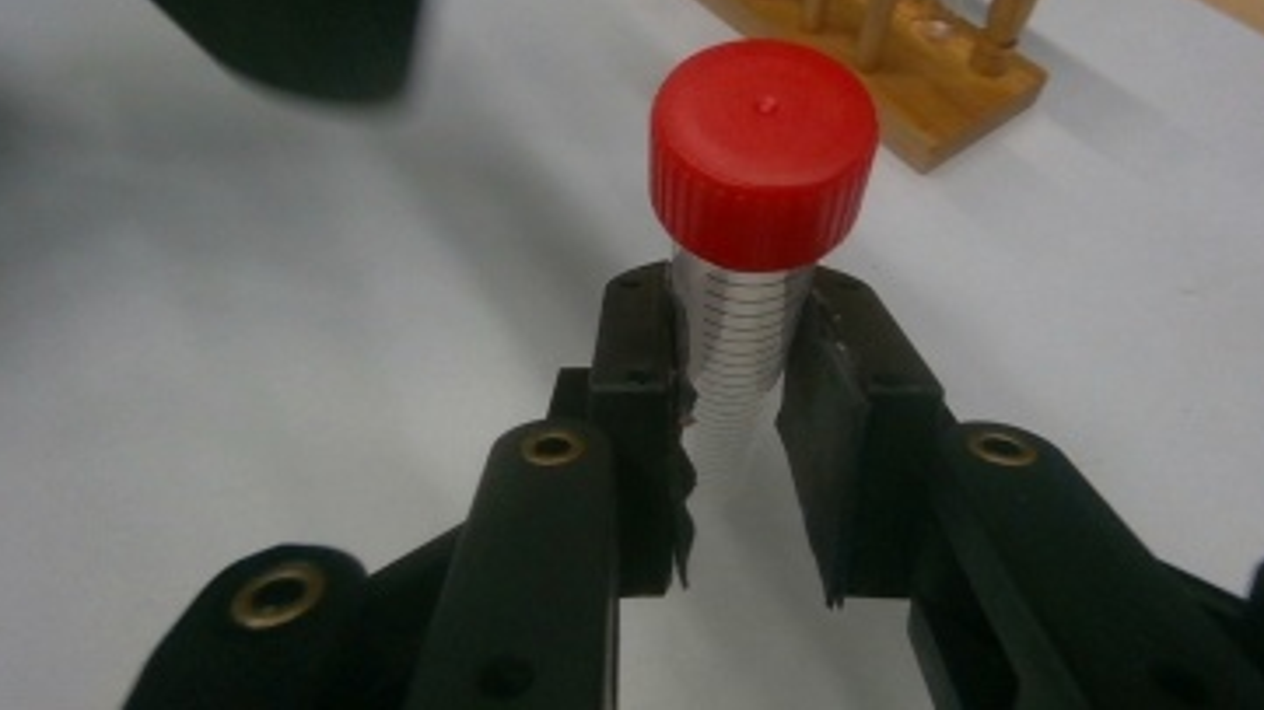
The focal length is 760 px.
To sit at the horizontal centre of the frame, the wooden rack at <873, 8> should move left.
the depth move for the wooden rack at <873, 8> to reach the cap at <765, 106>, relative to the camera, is closer
